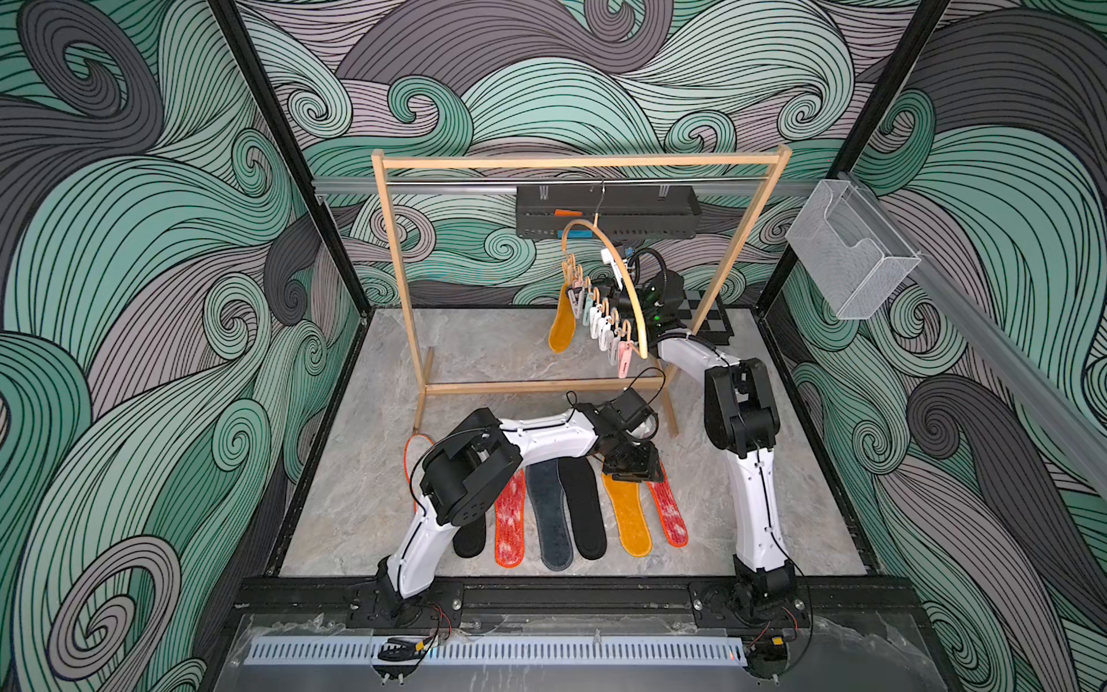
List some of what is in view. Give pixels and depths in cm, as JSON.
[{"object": "white slotted cable duct", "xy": [712, 647], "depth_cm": 71.3}]
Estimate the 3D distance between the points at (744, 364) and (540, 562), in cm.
52.2
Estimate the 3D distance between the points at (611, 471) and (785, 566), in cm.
31.0
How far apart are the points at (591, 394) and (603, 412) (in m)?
0.28
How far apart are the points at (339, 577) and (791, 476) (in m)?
0.94
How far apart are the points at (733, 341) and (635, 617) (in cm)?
73.1
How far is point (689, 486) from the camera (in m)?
0.89
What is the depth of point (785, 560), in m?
0.65
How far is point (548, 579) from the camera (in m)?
0.78
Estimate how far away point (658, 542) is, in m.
0.82
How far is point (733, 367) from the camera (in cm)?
65.7
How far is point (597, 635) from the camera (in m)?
0.72
